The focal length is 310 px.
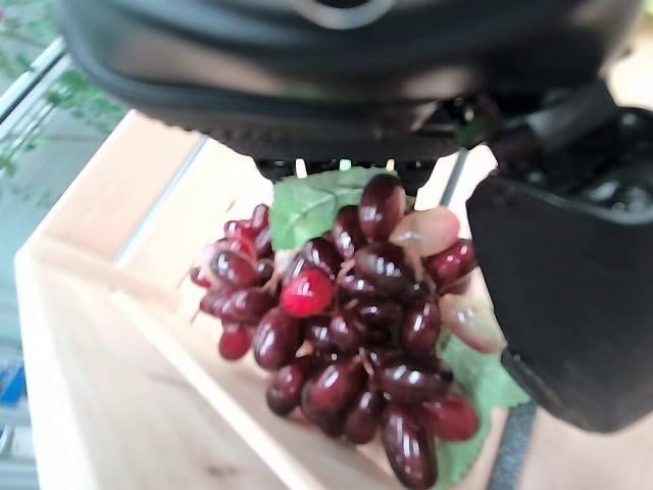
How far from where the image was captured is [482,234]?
0.067 metres

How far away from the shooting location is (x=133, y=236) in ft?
1.064

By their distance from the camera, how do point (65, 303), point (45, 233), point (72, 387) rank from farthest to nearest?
1. point (45, 233)
2. point (65, 303)
3. point (72, 387)

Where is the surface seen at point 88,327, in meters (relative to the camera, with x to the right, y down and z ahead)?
(-0.141, 0.041, 0.169)

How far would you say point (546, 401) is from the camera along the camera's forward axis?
0.238 feet

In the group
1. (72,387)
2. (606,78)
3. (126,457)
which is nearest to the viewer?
(606,78)

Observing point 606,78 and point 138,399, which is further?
point 138,399

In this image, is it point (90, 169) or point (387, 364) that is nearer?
point (387, 364)

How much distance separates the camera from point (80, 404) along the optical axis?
0.332ft

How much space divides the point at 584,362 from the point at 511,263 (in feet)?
0.075

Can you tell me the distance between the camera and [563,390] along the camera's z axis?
6.7 centimetres

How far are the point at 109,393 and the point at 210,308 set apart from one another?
52 mm

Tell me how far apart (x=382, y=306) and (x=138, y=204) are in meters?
0.316

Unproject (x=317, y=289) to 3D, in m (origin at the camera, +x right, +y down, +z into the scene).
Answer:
(-0.011, 0.015, 0.124)

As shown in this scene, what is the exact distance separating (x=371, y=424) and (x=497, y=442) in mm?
55

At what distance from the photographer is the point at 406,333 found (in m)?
0.122

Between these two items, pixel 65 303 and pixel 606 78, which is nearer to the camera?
pixel 606 78

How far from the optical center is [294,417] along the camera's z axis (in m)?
0.130

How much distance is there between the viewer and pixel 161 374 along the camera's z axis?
0.491 feet

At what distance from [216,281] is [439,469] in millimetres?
130

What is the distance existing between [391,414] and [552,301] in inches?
3.12

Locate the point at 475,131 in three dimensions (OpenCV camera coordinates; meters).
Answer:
(0.026, -0.024, 0.062)

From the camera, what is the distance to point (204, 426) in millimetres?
121
